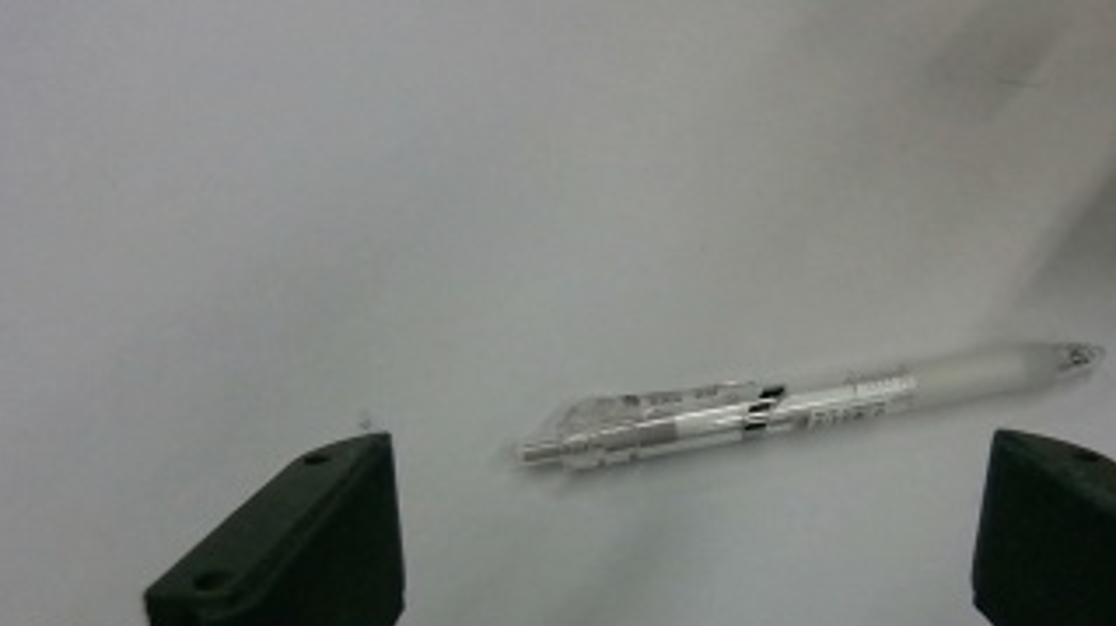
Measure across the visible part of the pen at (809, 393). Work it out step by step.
Real span ~ 14.4 cm
Edge pixels: (521, 445), (1086, 345)
Span in pixels = sqrt((1086 - 521)**2 + (445 - 345)**2) = 574 px
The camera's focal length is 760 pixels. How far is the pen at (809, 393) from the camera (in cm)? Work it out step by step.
Distance from the camera = focal length * real span / span in pixels = 760 * 14.4 / 574 = 19.1 cm
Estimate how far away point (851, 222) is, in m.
0.207
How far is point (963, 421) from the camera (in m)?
0.190
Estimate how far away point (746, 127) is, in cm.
21.5
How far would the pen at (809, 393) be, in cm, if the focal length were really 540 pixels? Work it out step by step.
Distance from the camera = focal length * real span / span in pixels = 540 * 14.4 / 574 = 13.5 cm
